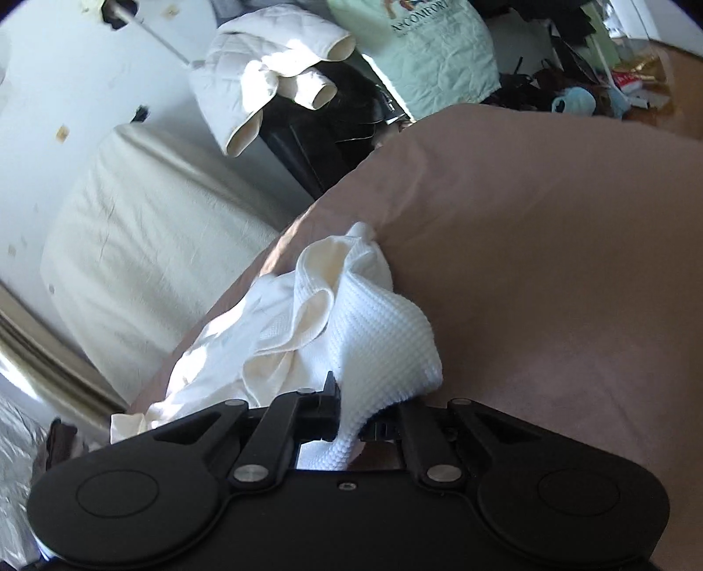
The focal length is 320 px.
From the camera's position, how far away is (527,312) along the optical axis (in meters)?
0.18

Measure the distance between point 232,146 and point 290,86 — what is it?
0.21 meters

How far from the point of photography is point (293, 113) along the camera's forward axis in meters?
0.74

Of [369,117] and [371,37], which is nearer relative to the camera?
[371,37]

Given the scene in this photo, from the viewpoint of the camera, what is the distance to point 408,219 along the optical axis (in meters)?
0.34

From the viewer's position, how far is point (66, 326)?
86.0 centimetres

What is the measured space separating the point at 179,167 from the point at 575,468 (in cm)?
95.9

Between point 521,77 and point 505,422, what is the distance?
4.828 ft

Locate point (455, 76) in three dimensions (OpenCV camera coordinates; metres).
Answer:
(0.293, -0.608, 0.682)

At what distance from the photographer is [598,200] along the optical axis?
0.582ft

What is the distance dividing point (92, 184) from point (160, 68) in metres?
0.49

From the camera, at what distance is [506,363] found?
167 millimetres

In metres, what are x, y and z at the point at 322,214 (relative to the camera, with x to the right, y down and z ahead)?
(-0.038, -0.150, 0.530)

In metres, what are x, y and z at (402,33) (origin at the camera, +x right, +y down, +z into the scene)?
(0.146, -0.697, 0.619)

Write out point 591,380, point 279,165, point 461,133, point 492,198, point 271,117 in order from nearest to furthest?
point 591,380 → point 492,198 → point 461,133 → point 271,117 → point 279,165

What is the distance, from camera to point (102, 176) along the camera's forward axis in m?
0.71

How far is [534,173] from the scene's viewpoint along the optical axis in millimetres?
244

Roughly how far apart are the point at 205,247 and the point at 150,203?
21.1cm

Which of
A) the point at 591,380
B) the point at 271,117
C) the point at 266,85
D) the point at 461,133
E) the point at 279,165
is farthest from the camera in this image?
the point at 279,165

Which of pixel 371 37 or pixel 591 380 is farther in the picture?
pixel 371 37

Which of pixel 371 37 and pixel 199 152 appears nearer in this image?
pixel 371 37

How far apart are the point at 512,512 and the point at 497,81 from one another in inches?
40.30

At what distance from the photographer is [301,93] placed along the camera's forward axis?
65.8 centimetres
